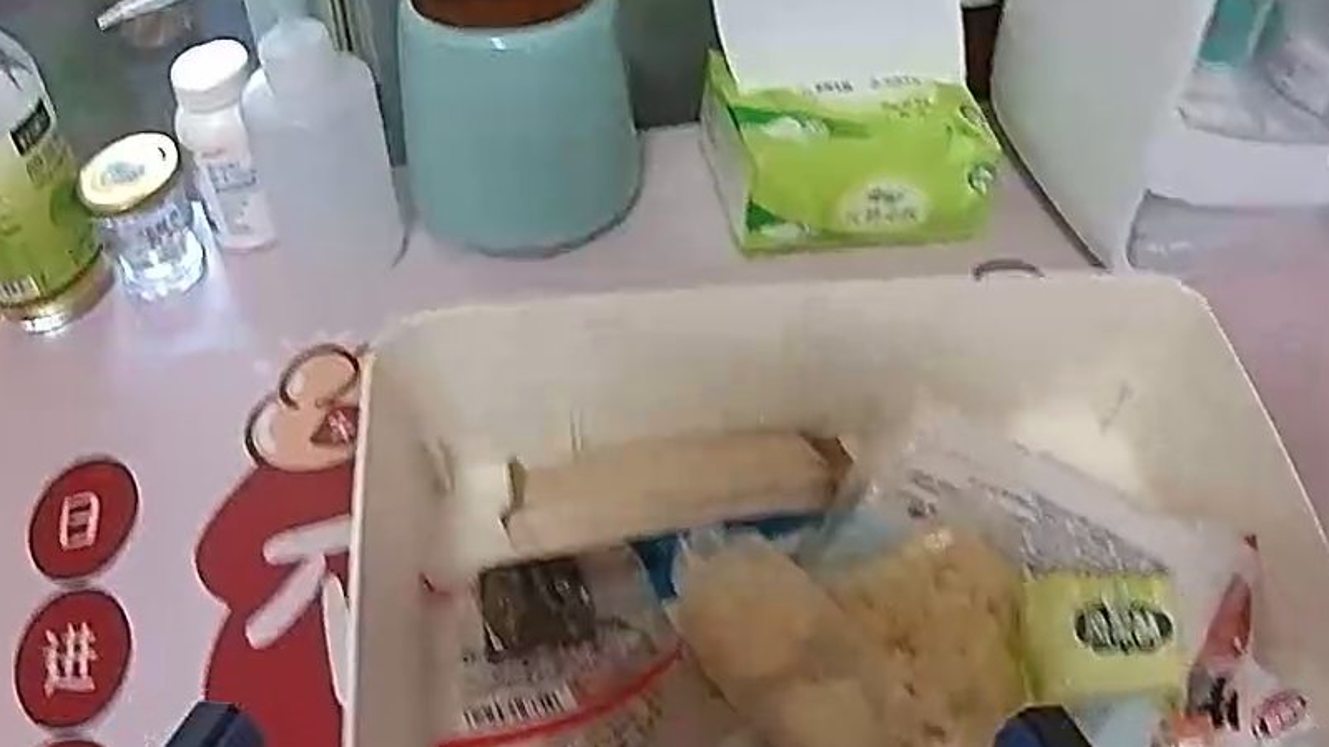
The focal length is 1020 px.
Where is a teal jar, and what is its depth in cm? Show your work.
Location: (517, 103)
Edge pixels: (403, 101), (624, 77)
Apparent span = √((624 − 403)² + (101 − 77)²) = 222 px
Real span ≈ 9.9 cm
Distance from the camera = focal length × real span / apparent span = 1020 × 9.9 / 222 = 45.5 cm
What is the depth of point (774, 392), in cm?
38.6
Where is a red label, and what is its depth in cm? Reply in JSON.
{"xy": [83, 515], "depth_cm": 40.2}
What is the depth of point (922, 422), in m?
0.362
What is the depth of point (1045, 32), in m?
0.446
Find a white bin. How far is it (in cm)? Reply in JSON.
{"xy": [1117, 374], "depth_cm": 39.0}
